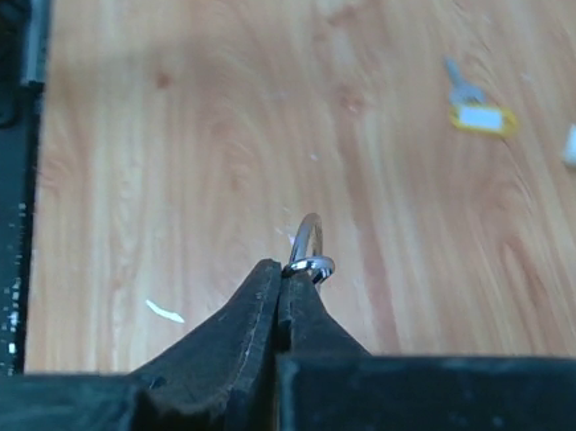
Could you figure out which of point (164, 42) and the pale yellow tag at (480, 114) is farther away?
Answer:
Point (164, 42)
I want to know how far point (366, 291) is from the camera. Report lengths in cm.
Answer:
39.1 cm
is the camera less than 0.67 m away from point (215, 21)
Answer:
Yes
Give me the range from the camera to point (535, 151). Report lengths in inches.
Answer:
15.9 in
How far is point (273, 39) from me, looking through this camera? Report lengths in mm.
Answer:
496 mm
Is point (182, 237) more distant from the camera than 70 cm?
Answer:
No
